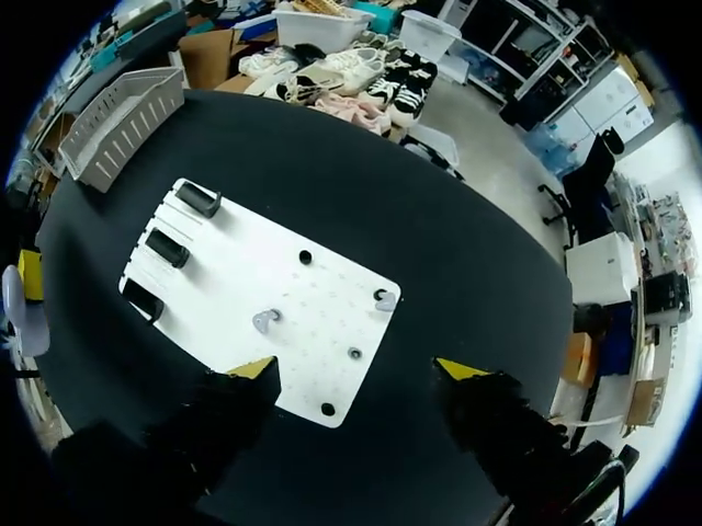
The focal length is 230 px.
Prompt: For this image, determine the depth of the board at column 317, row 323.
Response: Approximately 209 millimeters.

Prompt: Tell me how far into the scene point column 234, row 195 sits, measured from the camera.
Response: Approximately 226 millimeters.

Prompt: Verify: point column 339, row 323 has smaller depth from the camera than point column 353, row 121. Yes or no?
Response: Yes.

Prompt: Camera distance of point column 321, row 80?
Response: Approximately 499 millimeters.

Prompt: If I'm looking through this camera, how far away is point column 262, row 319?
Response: Approximately 170 millimeters.

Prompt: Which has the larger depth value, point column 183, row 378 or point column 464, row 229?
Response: Point column 464, row 229.

